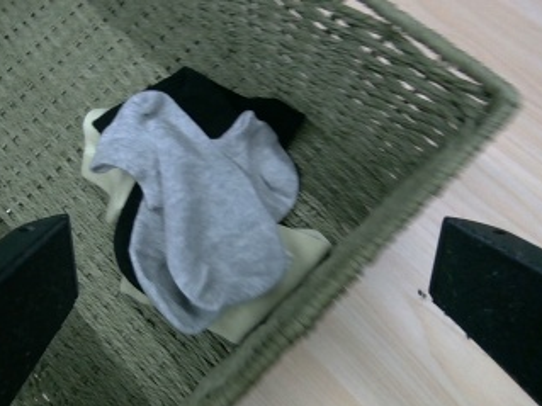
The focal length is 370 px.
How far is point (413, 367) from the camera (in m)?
0.224
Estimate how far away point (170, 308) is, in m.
0.191
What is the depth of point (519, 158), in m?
0.249
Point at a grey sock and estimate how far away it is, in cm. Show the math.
Pixel: (209, 259)
Edges: (140, 94), (258, 295)
Size in the image = sqrt((258 - 140)^2 + (295 - 94)^2) = 233 px
Physical size ≈ 13.6 cm
Distance = focal length * physical size / size in the image = 370 * 13.6 / 233 = 21.6 cm
